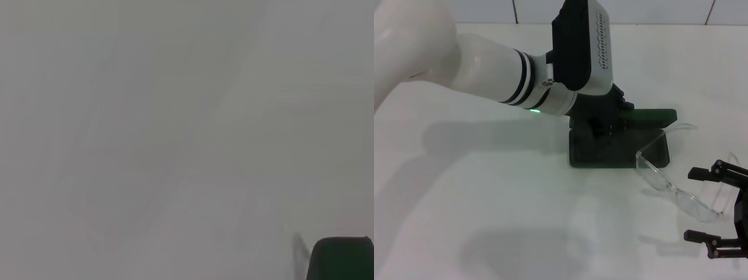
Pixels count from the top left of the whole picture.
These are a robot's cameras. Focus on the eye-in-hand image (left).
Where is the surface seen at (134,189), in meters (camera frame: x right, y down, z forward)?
(-0.026, 0.025, 0.389)

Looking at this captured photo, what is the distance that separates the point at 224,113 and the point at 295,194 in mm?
68

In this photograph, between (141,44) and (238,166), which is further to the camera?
(141,44)

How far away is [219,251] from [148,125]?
96 millimetres

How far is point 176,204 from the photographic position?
374 millimetres

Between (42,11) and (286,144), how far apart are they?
22.9 cm

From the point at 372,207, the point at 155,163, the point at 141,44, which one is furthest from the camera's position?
the point at 141,44

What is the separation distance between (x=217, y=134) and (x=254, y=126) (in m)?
0.019

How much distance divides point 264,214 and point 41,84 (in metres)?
0.186

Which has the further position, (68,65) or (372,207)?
(68,65)

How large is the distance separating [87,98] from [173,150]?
78mm

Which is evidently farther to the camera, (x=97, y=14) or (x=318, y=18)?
(x=97, y=14)

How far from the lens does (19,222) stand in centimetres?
40.3

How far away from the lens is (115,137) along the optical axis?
1.373ft

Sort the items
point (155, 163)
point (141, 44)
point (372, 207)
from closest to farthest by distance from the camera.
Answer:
point (372, 207) → point (155, 163) → point (141, 44)

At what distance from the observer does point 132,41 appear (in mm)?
468

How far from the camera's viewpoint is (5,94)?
47.7cm

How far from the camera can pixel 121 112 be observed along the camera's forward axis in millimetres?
430

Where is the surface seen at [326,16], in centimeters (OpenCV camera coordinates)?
(7.6, -6.8, 42.2)

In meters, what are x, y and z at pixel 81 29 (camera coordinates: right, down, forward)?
(-0.068, -0.071, 0.496)

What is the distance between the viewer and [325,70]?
395 millimetres

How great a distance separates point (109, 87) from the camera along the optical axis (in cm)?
44.8

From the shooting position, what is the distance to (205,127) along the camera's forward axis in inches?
15.73
